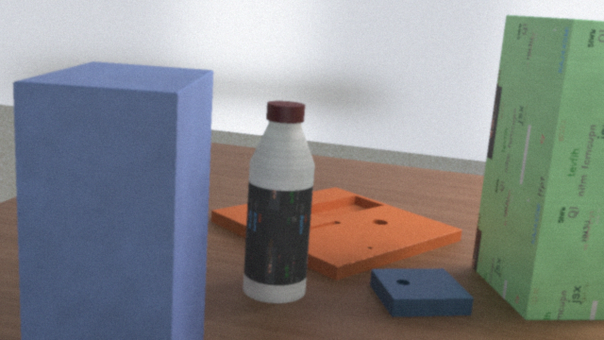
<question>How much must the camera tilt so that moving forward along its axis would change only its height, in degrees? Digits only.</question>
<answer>76</answer>
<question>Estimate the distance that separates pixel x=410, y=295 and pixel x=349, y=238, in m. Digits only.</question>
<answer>0.14</answer>
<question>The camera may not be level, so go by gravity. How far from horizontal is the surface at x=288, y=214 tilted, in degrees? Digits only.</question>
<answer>90</answer>
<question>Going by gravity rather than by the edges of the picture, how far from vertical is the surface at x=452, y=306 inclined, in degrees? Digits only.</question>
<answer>0</answer>
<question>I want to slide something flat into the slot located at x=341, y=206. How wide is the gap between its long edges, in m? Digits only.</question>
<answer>0.05</answer>
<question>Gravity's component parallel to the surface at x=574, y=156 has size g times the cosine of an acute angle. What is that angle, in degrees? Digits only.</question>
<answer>0</answer>
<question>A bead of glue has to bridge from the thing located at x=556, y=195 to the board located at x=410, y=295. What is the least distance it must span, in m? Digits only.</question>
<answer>0.04</answer>
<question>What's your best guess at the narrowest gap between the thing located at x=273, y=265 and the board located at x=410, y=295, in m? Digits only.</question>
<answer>0.06</answer>
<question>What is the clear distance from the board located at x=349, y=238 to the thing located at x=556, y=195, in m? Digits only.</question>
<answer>0.05</answer>
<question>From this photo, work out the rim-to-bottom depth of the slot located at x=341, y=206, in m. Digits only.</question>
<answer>0.01</answer>
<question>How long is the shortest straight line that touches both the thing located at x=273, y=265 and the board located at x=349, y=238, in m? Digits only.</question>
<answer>0.03</answer>
